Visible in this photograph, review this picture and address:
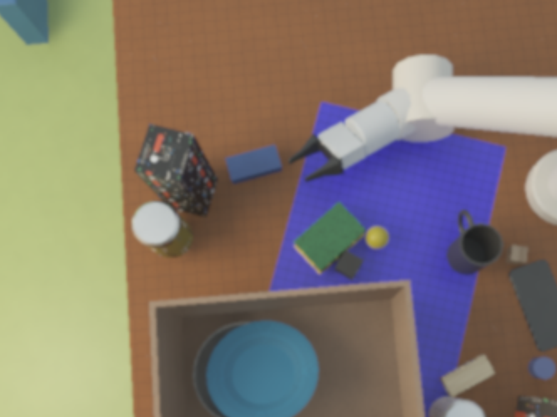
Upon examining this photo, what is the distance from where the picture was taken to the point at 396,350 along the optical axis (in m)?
0.957

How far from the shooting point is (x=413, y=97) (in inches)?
38.03

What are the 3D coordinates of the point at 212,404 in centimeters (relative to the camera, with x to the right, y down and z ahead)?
(-10.9, 32.0, 92.4)

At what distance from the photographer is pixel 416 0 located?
1.140 meters

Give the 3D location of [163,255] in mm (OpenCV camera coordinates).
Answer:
(-196, 83, 1012)

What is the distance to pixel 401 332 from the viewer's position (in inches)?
34.83

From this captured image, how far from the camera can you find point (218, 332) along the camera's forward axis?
940 millimetres

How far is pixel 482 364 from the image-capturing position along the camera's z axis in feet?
3.044

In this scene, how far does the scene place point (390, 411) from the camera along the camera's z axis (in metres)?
0.935

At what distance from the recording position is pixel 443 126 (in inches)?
38.46

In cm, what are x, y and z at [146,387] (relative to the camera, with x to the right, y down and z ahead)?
(-22.5, 30.7, 97.9)

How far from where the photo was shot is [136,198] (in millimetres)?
1072
